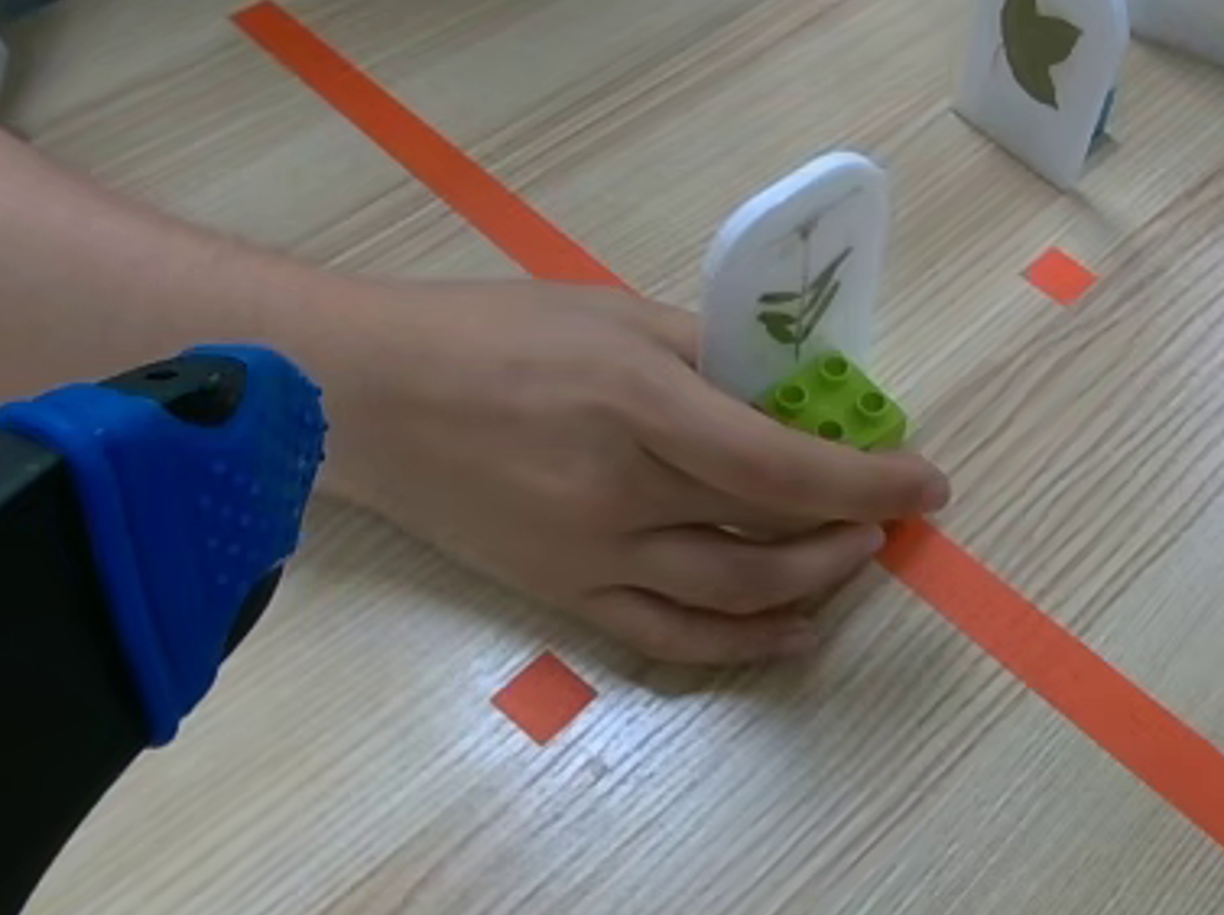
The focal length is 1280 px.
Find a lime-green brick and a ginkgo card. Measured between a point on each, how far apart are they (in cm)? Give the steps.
Lime-green brick: at (832, 403), depth ≈ 36.3 cm
Ginkgo card: at (1050, 8), depth ≈ 41.8 cm
Gap across the image ≈ 14.9 cm
Depth gap = 41.8 − 36.3 = 5.5 cm
Total distance = √(gap across the image² + depth gap²) = √(14.9² + 5.5²) = 15.9 cm
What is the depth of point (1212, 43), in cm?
49.5
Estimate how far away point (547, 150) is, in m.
0.468
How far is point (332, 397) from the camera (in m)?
0.321
